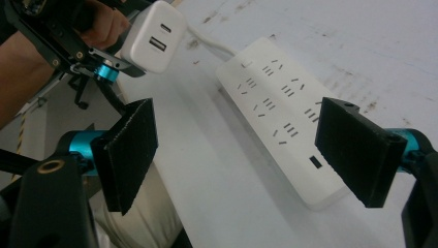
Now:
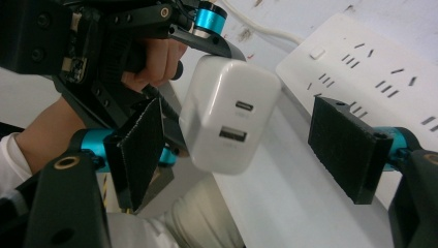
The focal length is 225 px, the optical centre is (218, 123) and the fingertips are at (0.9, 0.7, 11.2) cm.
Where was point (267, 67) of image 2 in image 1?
[208, 72]
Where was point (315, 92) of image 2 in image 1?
[242, 91]
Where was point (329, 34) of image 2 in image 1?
[255, 51]
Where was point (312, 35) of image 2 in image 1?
[244, 50]
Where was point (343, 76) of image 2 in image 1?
[262, 81]
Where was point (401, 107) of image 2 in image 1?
[294, 103]
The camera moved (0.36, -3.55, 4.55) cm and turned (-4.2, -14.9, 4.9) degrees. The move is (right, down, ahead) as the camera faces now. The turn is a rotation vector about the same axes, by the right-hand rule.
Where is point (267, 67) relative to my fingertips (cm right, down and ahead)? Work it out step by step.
In image 1: (208, 72)
Lens distortion: small
Without the rotation = (208, 72) rotated by (4.2, 14.9, -4.9) degrees = (262, 52)
Parallax in y = 52 - 67 = -15 px
Pixels from centre = 52 - 123 = -71 px
Depth = (focal length · move down - pixels from centre · move ahead) / parallax = (225 · (-3.55) - (-71) · 4.55) / (-15) = (-798.75 - (-323.05)) / (-15) = -475.7 / (-15) = 31.7 cm
Right of the camera = (x - centre x) · depth / focal length = (267 - 218) · 31.7 / 225 = 6.9 cm
Down from the camera = (y - centre y) · depth / focal length = (67 - 123) · 31.7 / 225 = -7.9 cm
From the fingertips = (right, down, depth) - fingertips = (6.9, -7.9, 31.7) - (0.9, 0.7, 11.2) = (6.0, -8.6, 20.5) cm
Between the fingers? no
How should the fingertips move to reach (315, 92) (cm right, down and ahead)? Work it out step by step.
In image 1: (242, 91)
Lens distortion: small
Without the rotation = (242, 91) rotated by (4.2, 14.9, -4.9) degrees = (301, 67)
Parallax in y = 67 - 92 = -25 px
Pixels from centre = 67 - 123 = -56 px
Depth = (focal length · move down - pixels from centre · move ahead) / parallax = (225 · (-3.55) - (-56) · 4.55) / (-25) = (-798.75 - (-254.8)) / (-25) = -543.95 / (-25) = 21.8 cm
Right of the camera = (x - centre x) · depth / focal length = (315 - 218) · 21.8 / 225 = 9.4 cm
Down from the camera = (y - centre y) · depth / focal length = (92 - 123) · 21.8 / 225 = -3.0 cm
From the fingertips = (right, down, depth) - fingertips = (9.4, -3.0, 21.8) - (0.9, 0.7, 11.2) = (8.5, -3.7, 10.6) cm
Between the fingers? no
